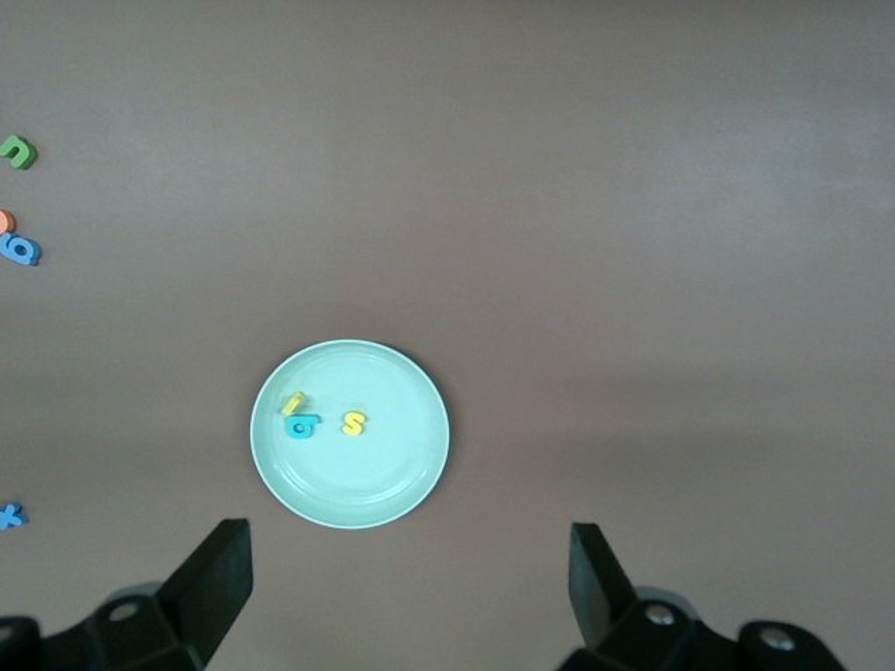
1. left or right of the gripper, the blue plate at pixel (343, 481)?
left
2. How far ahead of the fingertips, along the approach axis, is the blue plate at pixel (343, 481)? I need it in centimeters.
39.4cm
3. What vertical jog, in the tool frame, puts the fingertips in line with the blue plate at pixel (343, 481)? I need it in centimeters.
13.9cm down
